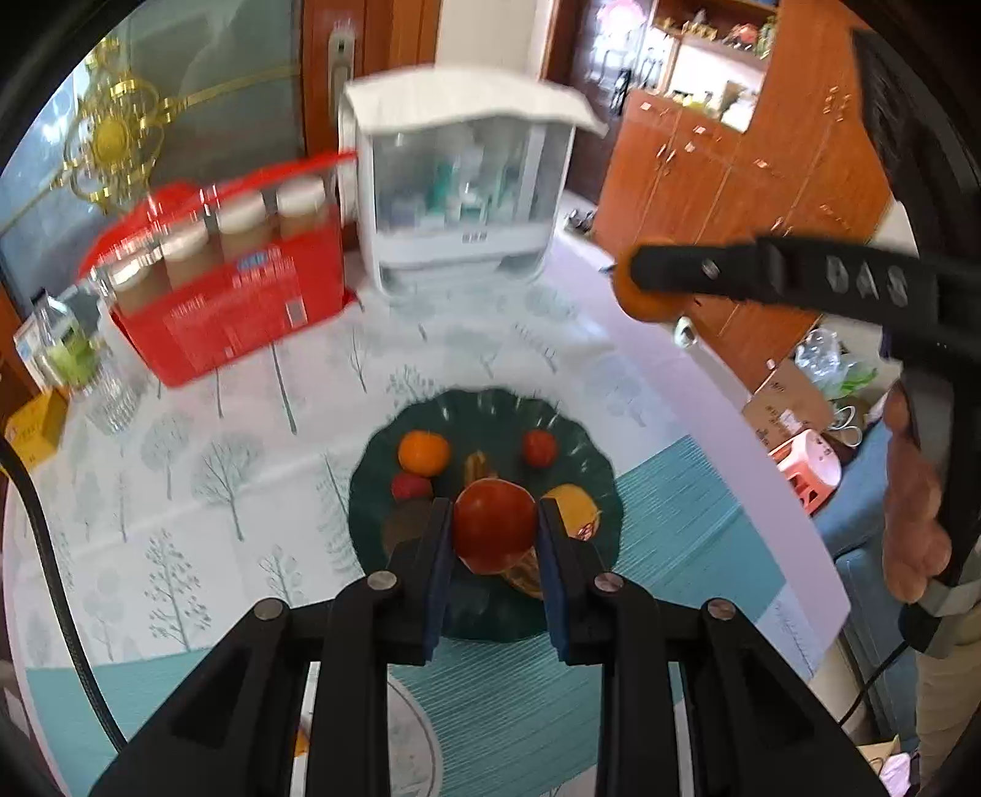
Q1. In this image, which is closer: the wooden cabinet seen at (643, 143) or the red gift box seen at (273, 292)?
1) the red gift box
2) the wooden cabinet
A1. 1)

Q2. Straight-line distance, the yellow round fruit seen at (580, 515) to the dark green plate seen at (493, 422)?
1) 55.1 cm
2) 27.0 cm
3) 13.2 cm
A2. 3)

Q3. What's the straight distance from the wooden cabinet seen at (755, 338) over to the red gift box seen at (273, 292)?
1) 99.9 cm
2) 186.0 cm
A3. 2)

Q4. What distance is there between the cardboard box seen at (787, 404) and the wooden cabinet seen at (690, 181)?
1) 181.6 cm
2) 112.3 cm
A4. 2)

